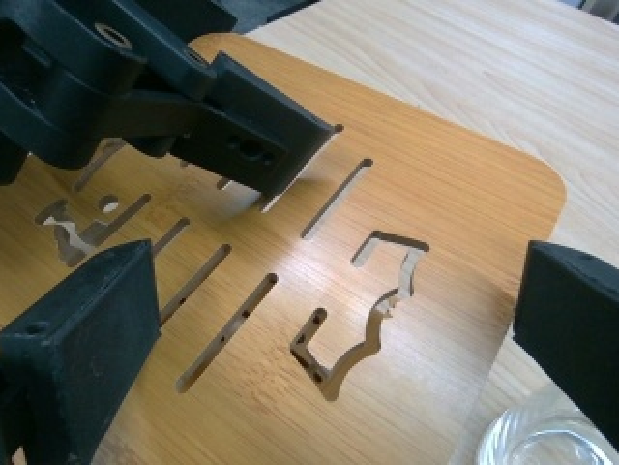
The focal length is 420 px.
What's the camera's distance to the board near [432, 194]? ~10.5 cm
Where along the depth axis is the spot at pixel [273, 57], counting from the camera? ~15.3 cm
Quick one: depth of the spot at pixel [262, 64]? ~15.1 cm
